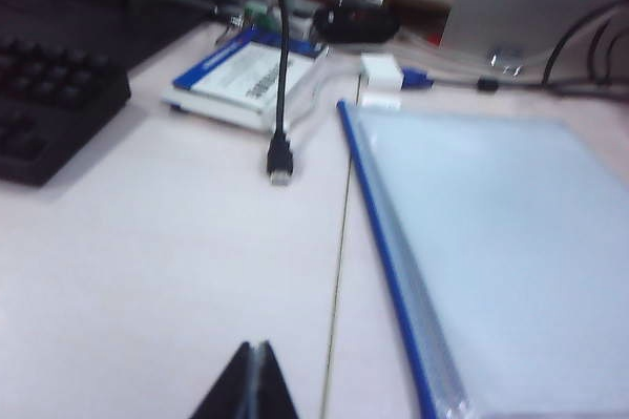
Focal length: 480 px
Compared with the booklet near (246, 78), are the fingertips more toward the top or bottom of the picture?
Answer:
Bottom.
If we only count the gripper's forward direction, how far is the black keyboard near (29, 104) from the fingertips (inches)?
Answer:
Approx. 10.2 in.
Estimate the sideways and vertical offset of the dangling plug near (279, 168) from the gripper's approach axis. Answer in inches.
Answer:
0.4 in left, 3.7 in down.
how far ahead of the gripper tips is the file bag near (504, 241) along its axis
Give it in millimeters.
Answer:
Approx. 208 mm.
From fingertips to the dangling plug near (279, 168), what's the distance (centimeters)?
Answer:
Approx. 26.5 cm.
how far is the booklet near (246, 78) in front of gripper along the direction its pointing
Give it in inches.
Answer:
Approx. 14.3 in.
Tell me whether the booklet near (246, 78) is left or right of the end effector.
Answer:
Left.
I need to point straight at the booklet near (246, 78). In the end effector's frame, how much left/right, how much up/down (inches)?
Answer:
1.8 in left, 2.4 in down.
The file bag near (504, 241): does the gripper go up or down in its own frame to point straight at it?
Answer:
Down.
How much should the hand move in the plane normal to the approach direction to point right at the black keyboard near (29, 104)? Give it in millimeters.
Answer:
190 mm left, 48 mm down.
